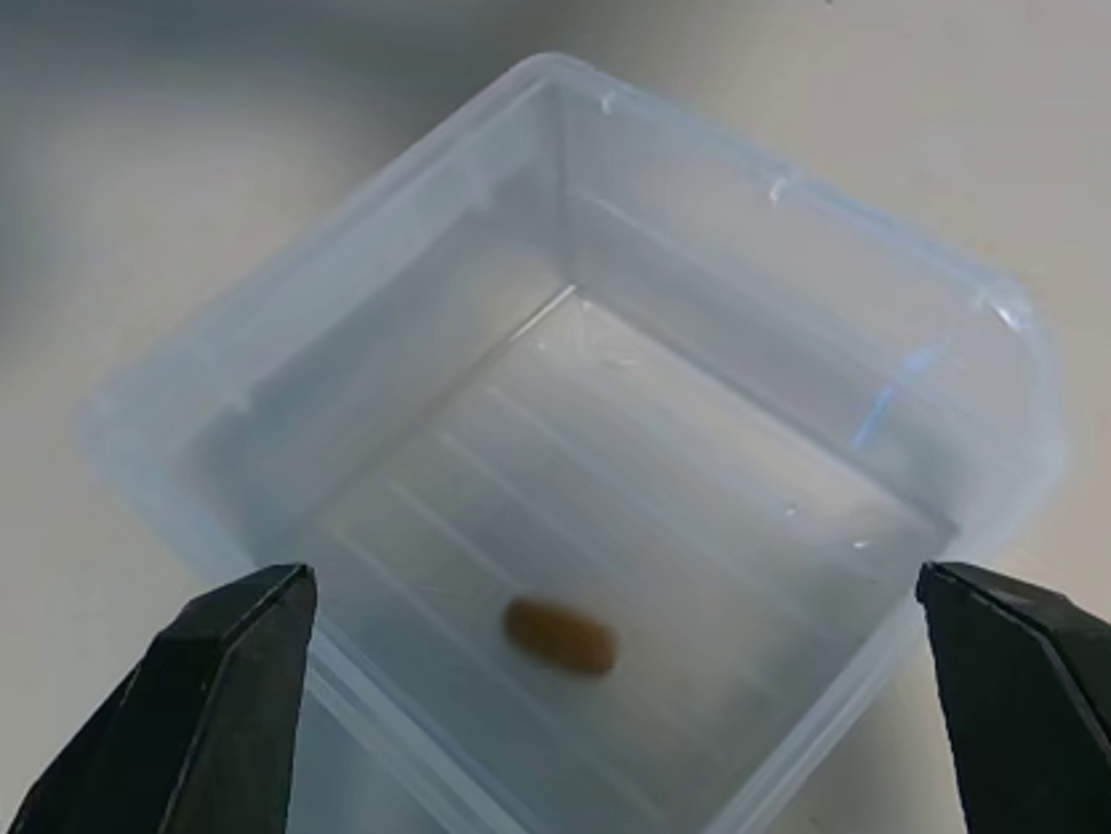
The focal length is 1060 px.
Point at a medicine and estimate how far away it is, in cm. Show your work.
Position in the image: (560, 635)
Endpoints: (504, 616), (614, 656)
Size in the image = sqrt((614 - 504)^2 + (656 - 616)^2) = 117 px
True size ≈ 2.0 cm
Depth = focal length * true size / size in the image = 1060 * 2.0 / 117 = 18.1 cm
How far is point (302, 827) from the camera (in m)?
0.160
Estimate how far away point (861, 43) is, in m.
0.233
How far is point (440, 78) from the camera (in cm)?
24.9
